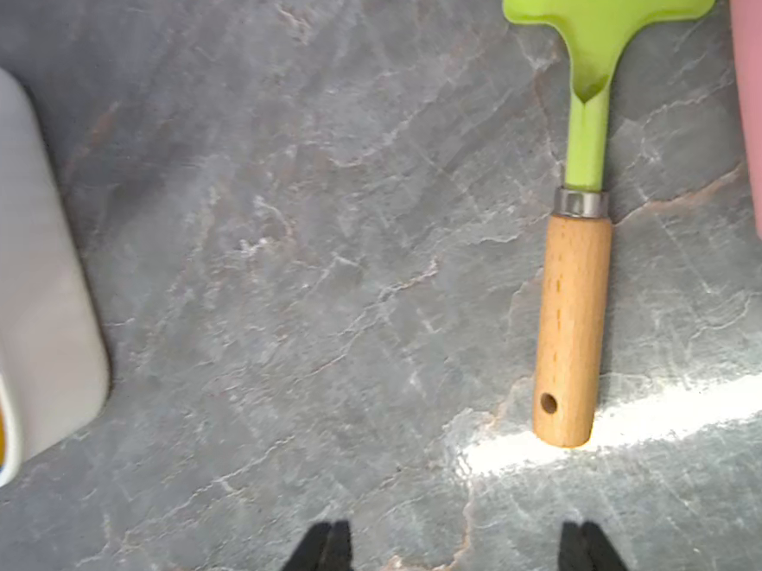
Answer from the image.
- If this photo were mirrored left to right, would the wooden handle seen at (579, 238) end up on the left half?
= yes
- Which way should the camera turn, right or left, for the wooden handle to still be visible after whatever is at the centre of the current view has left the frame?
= right
